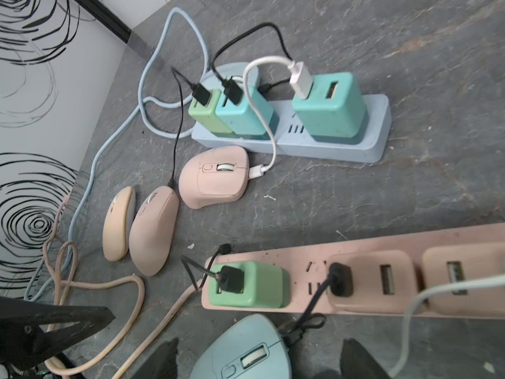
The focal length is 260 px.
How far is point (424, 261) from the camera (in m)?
0.112
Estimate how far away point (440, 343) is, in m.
0.157
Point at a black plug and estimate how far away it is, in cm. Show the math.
Pixel: (341, 274)
Edges: (339, 263), (341, 296)
Span in the image = sqrt((341 - 339)^2 + (296 - 263)^2) = 33 px
True span ≈ 1.5 cm
Distance from the camera = focal length * true span / span in the image = 260 * 1.5 / 33 = 11.8 cm
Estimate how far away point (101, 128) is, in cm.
62.3
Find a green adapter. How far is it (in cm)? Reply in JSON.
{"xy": [266, 290], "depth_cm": 16.5}
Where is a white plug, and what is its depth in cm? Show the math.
Pixel: (302, 81)
Edges: (292, 63), (308, 95)
Span in the image = sqrt((308 - 292)^2 + (95 - 63)^2) = 36 px
True span ≈ 2.3 cm
Distance from the camera = focal length * true span / span in the image = 260 * 2.3 / 36 = 16.6 cm
